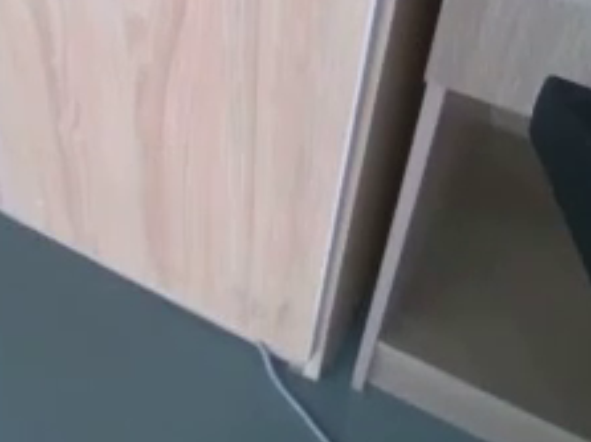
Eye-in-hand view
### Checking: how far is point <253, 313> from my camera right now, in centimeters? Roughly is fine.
99 cm.

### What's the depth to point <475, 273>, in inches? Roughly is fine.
It's 42 in away.

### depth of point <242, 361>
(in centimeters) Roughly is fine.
It's about 109 cm away.

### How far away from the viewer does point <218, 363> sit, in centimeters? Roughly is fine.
I'd say 109 cm.

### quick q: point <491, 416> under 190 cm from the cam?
yes

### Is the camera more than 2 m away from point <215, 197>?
no

